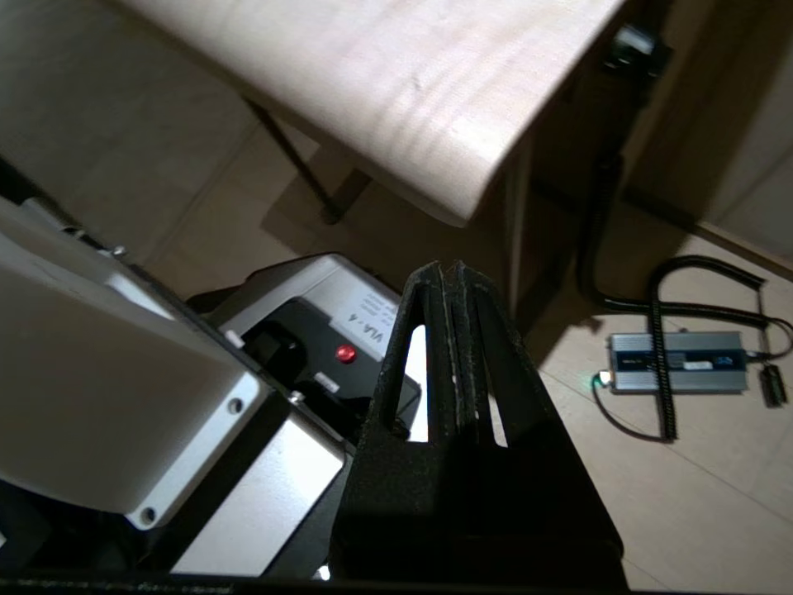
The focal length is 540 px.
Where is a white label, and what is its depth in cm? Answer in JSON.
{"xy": [364, 319], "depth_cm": 87.3}
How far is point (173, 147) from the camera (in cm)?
145.0
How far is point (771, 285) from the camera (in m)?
1.016
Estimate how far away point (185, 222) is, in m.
1.367
